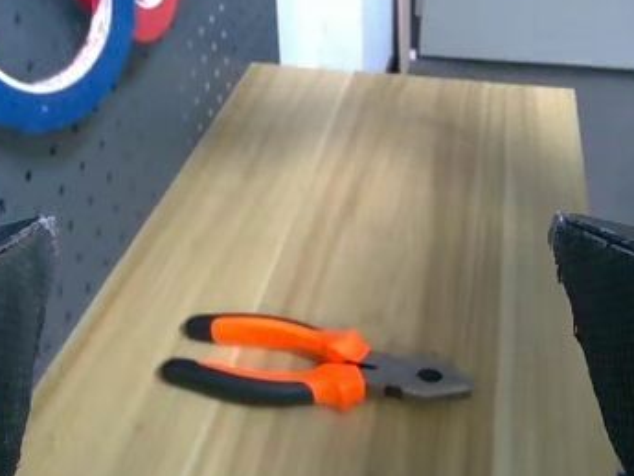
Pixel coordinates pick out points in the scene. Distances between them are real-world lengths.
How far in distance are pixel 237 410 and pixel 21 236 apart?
0.29 meters

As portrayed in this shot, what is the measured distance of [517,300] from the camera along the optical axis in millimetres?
418

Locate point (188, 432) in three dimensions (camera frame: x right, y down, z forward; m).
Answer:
(-0.062, 0.093, 0.352)

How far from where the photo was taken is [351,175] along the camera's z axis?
0.52 metres

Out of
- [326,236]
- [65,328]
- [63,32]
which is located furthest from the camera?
[326,236]

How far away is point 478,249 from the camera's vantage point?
1.501 ft

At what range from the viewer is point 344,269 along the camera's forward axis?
44.2 cm

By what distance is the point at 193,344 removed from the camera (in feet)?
1.30

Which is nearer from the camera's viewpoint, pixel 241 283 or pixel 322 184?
pixel 241 283

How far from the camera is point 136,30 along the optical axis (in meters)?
0.40

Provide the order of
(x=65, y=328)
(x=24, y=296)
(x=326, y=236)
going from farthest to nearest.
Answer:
(x=326, y=236)
(x=65, y=328)
(x=24, y=296)

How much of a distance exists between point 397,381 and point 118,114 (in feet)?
0.74

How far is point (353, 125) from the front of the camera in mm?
580

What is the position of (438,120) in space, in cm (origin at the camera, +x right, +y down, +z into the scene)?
(9.6, -9.5, 59.3)

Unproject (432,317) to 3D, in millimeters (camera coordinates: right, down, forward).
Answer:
(62, 42, 409)

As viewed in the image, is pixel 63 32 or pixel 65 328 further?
pixel 65 328

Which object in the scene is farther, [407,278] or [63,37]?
[407,278]

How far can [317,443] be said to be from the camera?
345 millimetres

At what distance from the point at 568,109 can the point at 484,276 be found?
24.7 cm

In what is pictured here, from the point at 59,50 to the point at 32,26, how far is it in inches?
0.99

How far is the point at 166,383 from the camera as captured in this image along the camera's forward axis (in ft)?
1.23

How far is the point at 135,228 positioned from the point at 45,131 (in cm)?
15.8

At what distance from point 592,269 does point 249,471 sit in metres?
0.27
